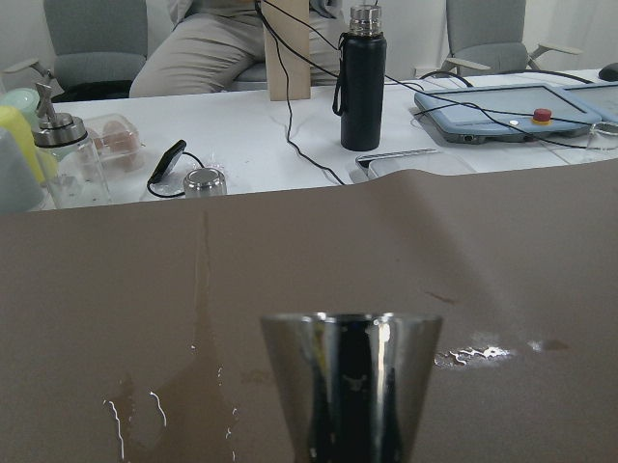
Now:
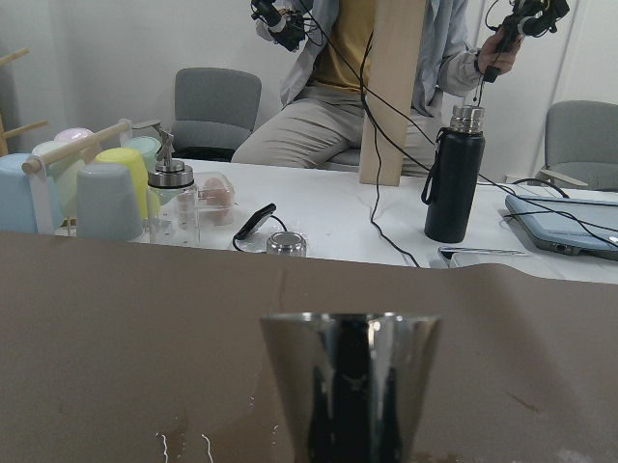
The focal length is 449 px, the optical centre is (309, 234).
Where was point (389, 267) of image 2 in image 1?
[308, 190]
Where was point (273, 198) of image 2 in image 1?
[183, 132]
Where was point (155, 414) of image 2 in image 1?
[99, 384]
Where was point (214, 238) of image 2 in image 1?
[127, 186]
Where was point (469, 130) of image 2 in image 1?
[369, 33]
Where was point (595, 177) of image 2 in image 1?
[496, 58]
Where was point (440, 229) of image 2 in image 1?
[355, 138]
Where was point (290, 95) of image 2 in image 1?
[179, 11]
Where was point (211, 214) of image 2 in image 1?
[119, 161]
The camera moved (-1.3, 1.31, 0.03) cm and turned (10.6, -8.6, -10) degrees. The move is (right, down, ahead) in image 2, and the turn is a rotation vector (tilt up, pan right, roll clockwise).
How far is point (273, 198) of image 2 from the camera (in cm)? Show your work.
In image 1: (183, 132)
Lens distortion: small
With the camera's turn undone = (183, 132) rotated by (-10.6, 8.6, 10) degrees = (267, 205)
Shift in y = 205 - 198 = 7 px, too small to triangulate
Depth by eye ≈ 92.8 cm
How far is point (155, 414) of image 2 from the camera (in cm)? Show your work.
In image 1: (99, 384)
Lens distortion: small
With the camera's turn undone = (99, 384) rotated by (-10.6, 8.6, 10) degrees = (134, 435)
Shift in x = 134 - 155 = -21 px
Pixels from centre = 134 - 309 = -175 px
Depth = (focal length * move right - pixels from centre * move ahead) / shift = (449 * (-1.3) - (-175) * 0.03) / (-21) = (-583.7 - (-5.25)) / (-21) = -578.45 / (-21) = 27.5 cm
